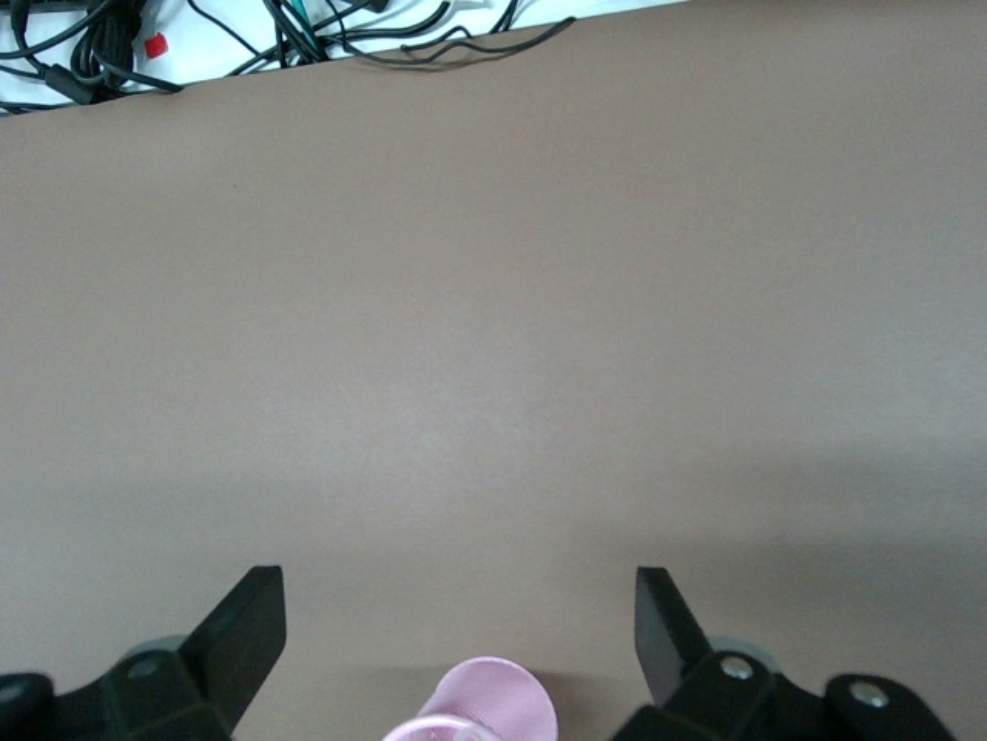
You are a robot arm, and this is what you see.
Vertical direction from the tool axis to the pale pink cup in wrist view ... down
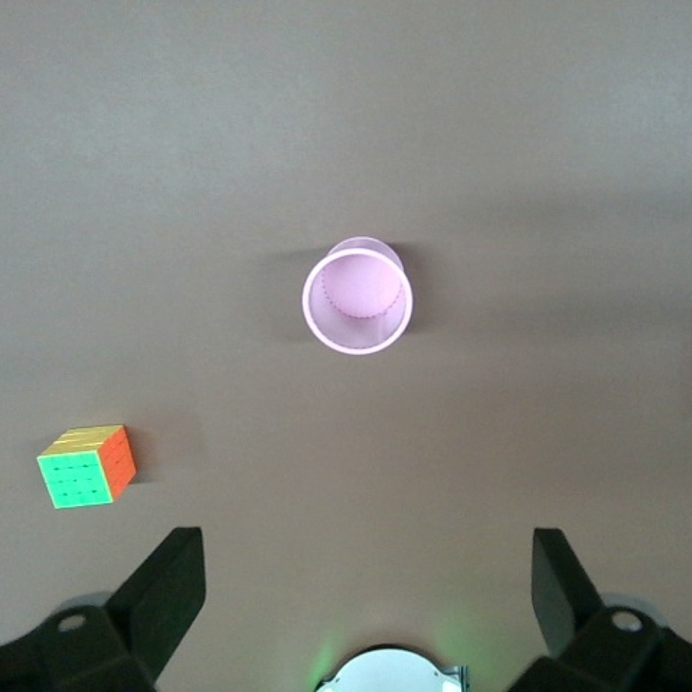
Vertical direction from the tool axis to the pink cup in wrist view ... up
